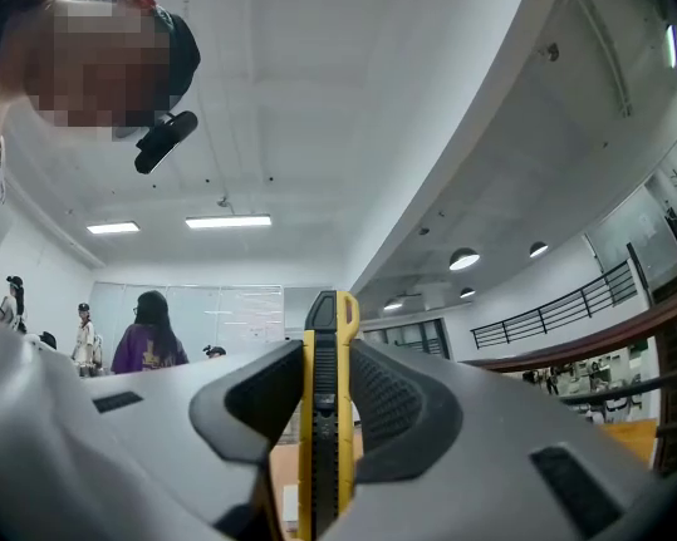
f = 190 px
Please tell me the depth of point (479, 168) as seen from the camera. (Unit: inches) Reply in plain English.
From where the picture was taken, point (479, 168) is about 103.6in away.
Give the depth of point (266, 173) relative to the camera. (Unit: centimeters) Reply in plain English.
Point (266, 173) has a depth from the camera of 260.4cm.
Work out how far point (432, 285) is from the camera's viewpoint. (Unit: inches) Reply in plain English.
Looking through the camera, point (432, 285) is about 221.5in away.
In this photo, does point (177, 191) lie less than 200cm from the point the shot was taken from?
no
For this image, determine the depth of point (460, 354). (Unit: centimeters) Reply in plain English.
The z-distance from the camera to point (460, 354) is 722.3cm.
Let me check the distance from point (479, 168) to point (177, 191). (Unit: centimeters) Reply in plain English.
The 3D distance between point (479, 168) and point (177, 191) comes to 532.0cm.
